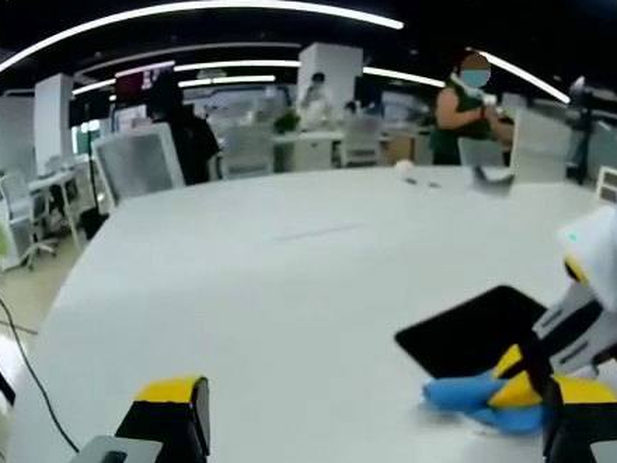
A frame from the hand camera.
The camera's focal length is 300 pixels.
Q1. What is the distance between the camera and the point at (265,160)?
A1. 2031 millimetres.

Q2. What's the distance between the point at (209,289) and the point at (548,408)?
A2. 419 millimetres.

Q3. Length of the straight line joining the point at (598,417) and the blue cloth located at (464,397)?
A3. 172 millimetres.

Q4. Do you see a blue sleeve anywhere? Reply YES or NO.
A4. NO.

